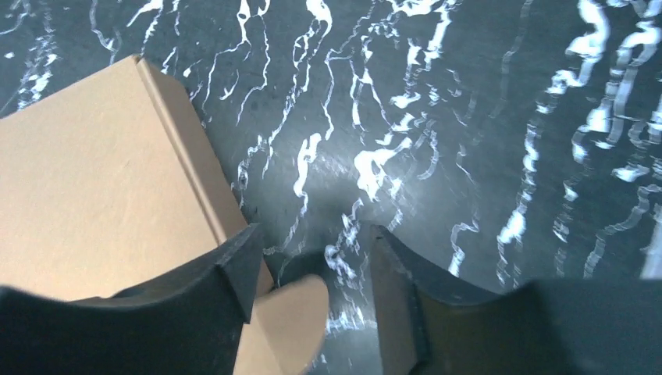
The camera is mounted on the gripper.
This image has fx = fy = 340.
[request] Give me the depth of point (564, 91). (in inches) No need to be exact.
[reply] 11 inches.
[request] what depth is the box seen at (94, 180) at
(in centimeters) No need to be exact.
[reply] 22 centimeters.
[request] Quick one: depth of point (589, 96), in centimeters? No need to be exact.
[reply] 27 centimeters.
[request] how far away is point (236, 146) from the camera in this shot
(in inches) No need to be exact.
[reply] 11 inches.
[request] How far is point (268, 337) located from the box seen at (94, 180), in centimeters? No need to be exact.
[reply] 16 centimeters.
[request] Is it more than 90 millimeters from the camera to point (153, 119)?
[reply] Yes.
